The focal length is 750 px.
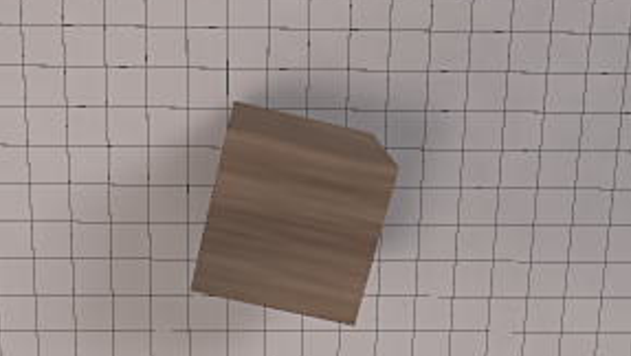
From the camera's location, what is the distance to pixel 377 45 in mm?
206

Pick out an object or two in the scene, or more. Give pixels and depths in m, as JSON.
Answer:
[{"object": "block", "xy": [295, 214], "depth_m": 0.175}]

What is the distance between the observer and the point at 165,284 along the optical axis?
0.22 metres

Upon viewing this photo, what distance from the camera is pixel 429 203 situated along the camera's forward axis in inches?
8.63

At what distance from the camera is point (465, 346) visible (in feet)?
0.76

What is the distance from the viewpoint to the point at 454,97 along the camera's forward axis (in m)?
0.21

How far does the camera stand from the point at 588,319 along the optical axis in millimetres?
232
